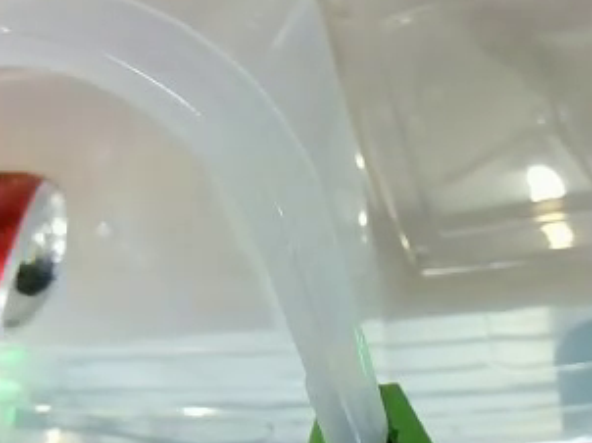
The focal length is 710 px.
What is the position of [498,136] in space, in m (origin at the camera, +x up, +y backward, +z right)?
(0.039, -0.311, 0.091)

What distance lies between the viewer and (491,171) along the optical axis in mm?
321

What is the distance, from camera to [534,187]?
32.0 cm

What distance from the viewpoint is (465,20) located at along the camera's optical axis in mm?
286

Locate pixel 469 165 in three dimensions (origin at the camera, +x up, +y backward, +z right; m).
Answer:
(0.026, -0.322, 0.080)

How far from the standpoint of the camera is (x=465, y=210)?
1.100ft

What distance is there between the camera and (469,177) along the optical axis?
0.325 meters

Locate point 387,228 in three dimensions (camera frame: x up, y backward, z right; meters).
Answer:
(-0.003, -0.349, 0.045)

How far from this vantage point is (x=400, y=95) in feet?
1.019

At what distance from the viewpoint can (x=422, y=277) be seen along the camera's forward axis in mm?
361

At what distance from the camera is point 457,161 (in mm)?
322

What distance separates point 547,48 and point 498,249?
4.20 inches

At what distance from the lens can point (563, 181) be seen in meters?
0.315
